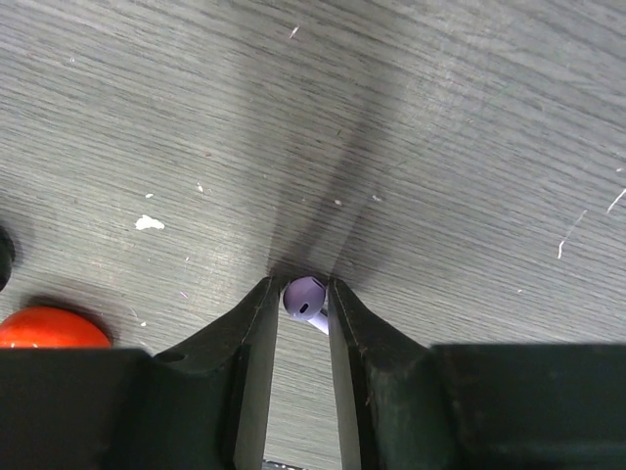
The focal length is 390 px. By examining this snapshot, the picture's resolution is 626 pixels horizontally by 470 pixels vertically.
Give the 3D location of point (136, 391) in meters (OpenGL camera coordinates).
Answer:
(-0.016, -0.014, -0.035)

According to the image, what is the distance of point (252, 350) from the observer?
3.22 inches

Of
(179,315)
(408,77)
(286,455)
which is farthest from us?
(286,455)

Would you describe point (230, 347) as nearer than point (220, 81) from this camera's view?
Yes

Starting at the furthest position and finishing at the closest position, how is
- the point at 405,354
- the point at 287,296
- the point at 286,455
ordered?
1. the point at 286,455
2. the point at 287,296
3. the point at 405,354

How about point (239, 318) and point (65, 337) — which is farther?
point (65, 337)

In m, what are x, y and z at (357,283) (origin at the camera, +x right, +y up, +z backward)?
(0.019, -0.017, -0.148)

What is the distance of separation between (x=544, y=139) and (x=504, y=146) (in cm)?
1.0

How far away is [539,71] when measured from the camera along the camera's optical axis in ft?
0.307

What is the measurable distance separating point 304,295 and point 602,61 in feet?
0.361

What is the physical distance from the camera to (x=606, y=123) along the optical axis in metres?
0.100

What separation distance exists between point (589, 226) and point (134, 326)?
185 mm

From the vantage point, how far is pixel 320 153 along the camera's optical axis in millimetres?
113

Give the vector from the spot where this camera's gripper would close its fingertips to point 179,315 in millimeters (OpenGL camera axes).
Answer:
(-55, -16, -20)

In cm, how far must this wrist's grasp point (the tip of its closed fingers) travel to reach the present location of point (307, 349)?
4.4

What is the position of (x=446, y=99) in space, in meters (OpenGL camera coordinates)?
(0.036, 0.037, -0.100)

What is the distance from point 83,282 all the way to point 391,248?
0.416 ft

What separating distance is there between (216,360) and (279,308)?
0.092 meters

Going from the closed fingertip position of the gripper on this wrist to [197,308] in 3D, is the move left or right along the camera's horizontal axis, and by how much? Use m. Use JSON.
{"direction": "left", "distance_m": 0.046}

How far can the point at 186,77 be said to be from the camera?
10.1 cm

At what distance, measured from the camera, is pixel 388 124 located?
0.346ft

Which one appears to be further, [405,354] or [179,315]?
[179,315]

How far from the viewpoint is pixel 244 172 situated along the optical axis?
119 millimetres

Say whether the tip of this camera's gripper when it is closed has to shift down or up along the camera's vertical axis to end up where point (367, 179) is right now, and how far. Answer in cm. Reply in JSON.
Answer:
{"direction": "up", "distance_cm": 3.6}

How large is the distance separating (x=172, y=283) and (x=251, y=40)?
0.328 ft

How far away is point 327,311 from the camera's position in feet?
0.514

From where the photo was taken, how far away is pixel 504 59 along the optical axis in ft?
0.303
